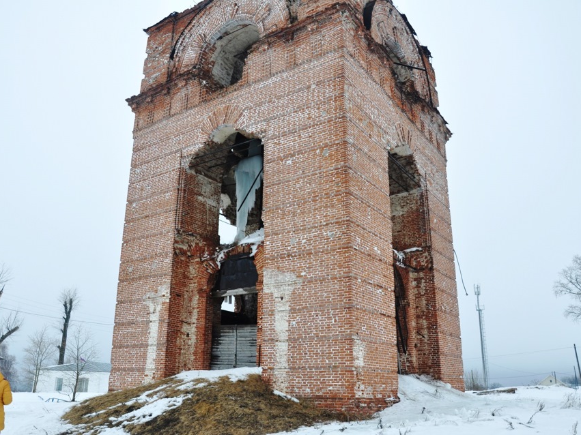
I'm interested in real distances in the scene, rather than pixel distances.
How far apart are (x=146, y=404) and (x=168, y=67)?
33.1 ft

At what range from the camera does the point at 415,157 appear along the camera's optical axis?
14315mm

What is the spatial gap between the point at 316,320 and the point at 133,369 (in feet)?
17.8

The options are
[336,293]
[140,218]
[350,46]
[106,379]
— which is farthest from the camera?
[106,379]

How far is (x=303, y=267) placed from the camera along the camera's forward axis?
10081 mm

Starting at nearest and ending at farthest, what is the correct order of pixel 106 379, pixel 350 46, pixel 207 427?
1. pixel 207 427
2. pixel 350 46
3. pixel 106 379

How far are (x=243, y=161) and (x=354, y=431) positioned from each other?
836 cm

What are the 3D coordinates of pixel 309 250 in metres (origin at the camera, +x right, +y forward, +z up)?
(0.39, 10.13, -0.68)

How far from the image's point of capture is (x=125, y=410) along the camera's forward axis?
915cm

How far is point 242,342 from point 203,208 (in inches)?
152

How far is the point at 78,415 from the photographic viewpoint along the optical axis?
9592mm

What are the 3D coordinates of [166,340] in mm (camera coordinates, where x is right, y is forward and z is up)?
(-3015, 11883, -3006)

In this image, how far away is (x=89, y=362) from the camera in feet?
114

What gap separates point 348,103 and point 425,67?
7757mm

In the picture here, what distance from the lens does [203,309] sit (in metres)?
12.6

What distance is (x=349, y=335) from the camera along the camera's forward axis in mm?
9213

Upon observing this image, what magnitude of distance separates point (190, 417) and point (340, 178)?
5374 mm

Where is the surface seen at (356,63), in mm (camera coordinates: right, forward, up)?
(1554, 11570, 3634)

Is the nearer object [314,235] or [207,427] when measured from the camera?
[207,427]

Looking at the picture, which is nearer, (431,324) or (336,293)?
(336,293)

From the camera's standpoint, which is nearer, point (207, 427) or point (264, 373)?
point (207, 427)

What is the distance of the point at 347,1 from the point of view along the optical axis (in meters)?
11.8

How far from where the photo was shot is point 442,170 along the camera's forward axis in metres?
16.2
